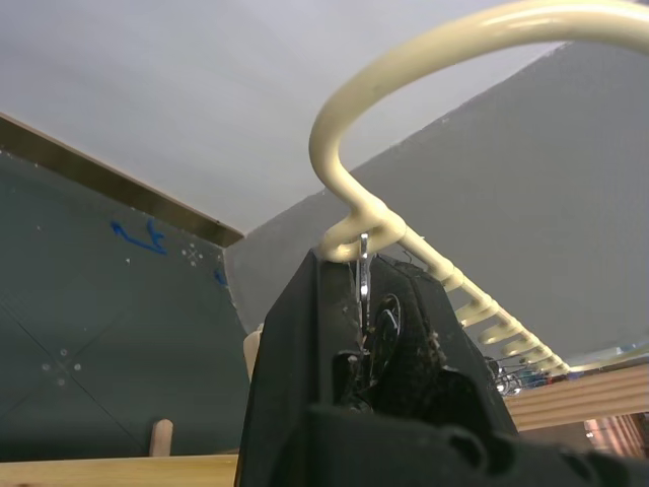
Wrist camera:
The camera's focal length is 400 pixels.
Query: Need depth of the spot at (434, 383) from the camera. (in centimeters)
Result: 6.3 centimeters.
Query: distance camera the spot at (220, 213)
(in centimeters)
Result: 103.9 centimeters.
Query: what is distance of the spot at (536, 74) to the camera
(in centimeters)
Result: 73.9 centimeters.
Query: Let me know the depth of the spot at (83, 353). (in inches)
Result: 28.6 inches.
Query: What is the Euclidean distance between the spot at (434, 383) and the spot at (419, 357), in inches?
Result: 0.2 inches.
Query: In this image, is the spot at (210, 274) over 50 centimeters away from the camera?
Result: Yep.
